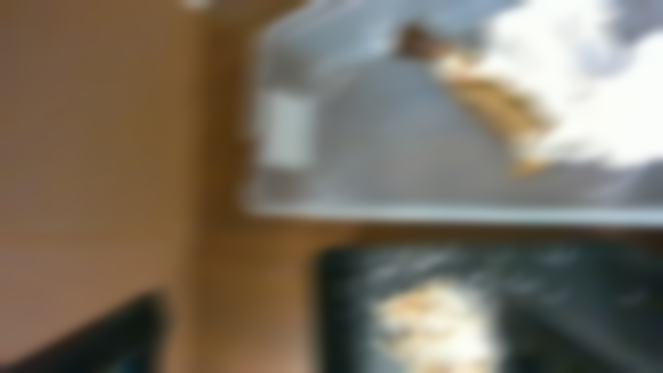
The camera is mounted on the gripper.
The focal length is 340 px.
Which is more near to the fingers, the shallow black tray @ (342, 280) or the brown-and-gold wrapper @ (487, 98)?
brown-and-gold wrapper
